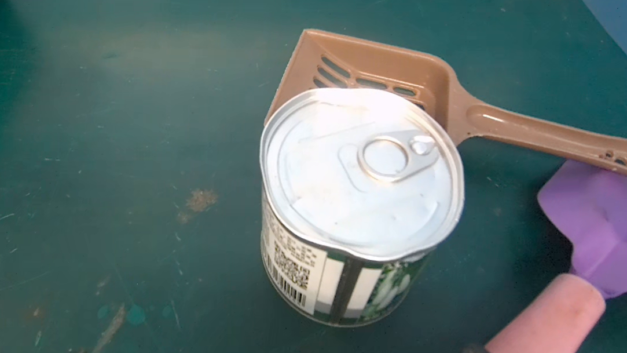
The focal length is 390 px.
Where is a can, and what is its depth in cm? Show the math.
Location: (362, 168)
Opposite edges: (262, 206), (462, 206)
Span in the image = 462 - 262 = 200 px
Real span: about 7.2 cm
Distance = focal length * real span / span in the image = 390 * 7.2 / 200 = 14.0 cm
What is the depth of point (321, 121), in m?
0.165
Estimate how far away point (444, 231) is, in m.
0.134
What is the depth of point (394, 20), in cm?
33.0
